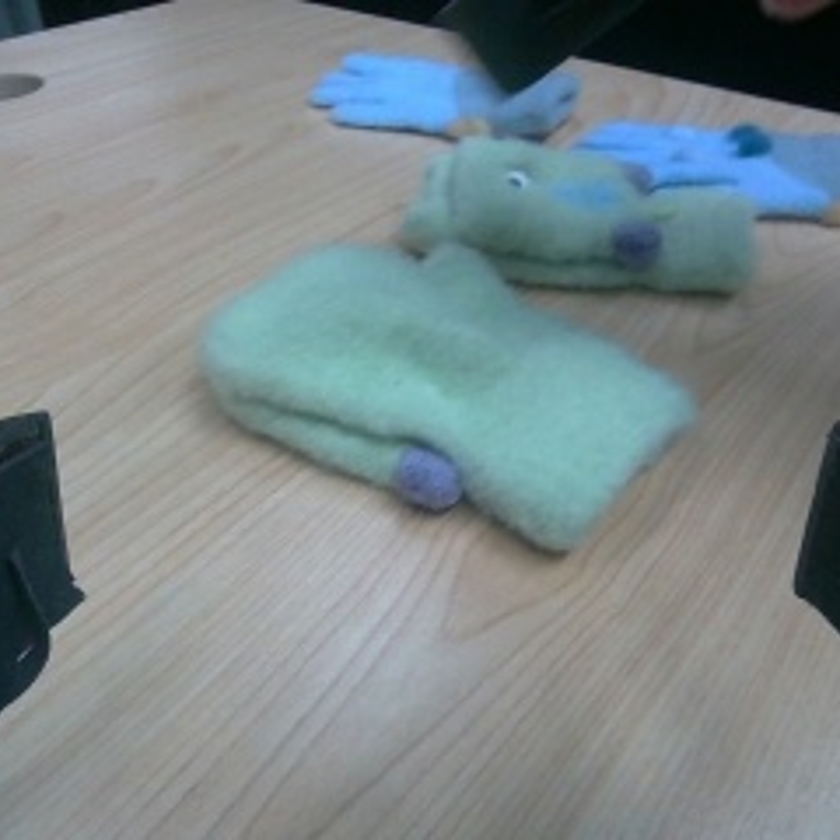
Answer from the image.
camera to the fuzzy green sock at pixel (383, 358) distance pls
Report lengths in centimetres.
Maybe 18.3cm.

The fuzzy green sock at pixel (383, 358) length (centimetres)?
Roughly 10.5cm at its longest.

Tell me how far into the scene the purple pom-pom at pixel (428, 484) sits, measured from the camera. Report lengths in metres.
It's about 0.168m away.

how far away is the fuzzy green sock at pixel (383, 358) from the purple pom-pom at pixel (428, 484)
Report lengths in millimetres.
Estimated: 34mm.

